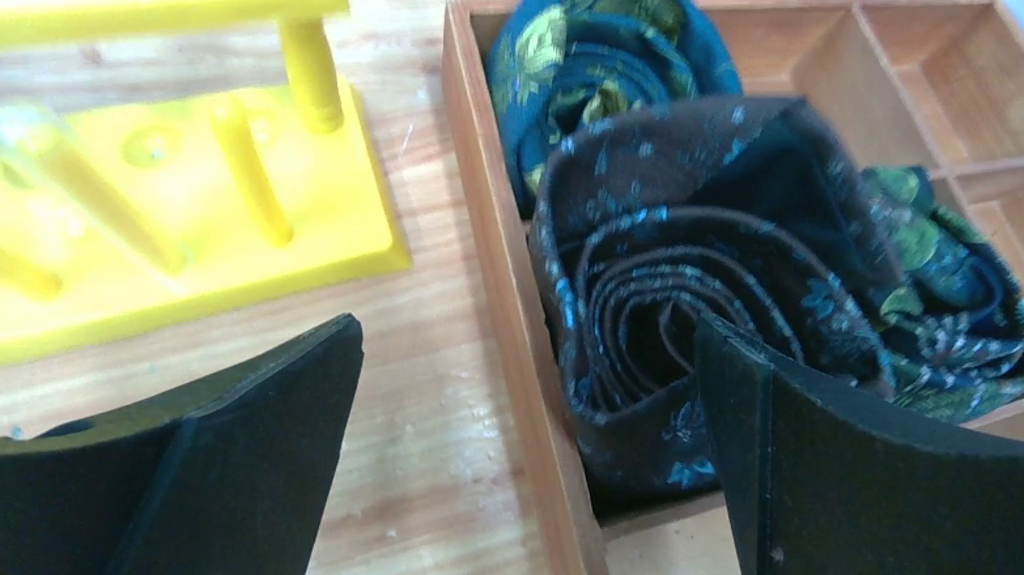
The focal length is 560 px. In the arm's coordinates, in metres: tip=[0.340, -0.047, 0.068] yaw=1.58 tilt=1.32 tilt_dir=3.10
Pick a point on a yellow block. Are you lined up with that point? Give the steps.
Yellow block: pixel (171, 156)
Where the gripper would land, going straight down: (526, 333)
Offset right in the image ≈ -0.114 m
Offset up in the image ≈ 0.062 m
Image right, in the arm's axes = (cos(yaw), sin(yaw)) = (cos(1.58), sin(1.58)) = (-0.009, 1.000)
Image up, in the arm's axes = (-sin(yaw), cos(yaw)) = (-1.000, -0.009)
Move = offset right × image right + offset up × image up = -0.114 × (-0.009, 1.000) + 0.062 × (-1.000, -0.009) = (-0.061, -0.115) m
Target = tip + move = (0.340, -0.047) + (-0.061, -0.115) = (0.279, -0.162) m
Distance to move = √((-0.061)² + (-0.115)²) = 0.130 m
Lined up (within 0.02 m)? 0.130 ≥ 0.02, so no
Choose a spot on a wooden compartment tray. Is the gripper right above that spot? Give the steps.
Wooden compartment tray: pixel (918, 71)
Where the gripper would land, going straight down: (526, 333)
Offset right in the image ≈ 0.212 m
Offset up in the image ≈ 0.170 m
Image right, in the arm's axes = (cos(yaw), sin(yaw)) = (cos(1.58), sin(1.58)) = (-0.009, 1.000)
Image up, in the arm's axes = (-sin(yaw), cos(yaw)) = (-1.000, -0.009)
Move = offset right × image right + offset up × image up = 0.212 × (-0.009, 1.000) + 0.170 × (-1.000, -0.009) = (-0.172, 0.210) m
Target = tip + move = (0.340, -0.047) + (-0.172, 0.210) = (0.168, 0.163) m
Distance to move = √((-0.172)² + 0.210²) = 0.271 m
Lined up (within 0.02 m)? 0.271 ≥ 0.02, so no
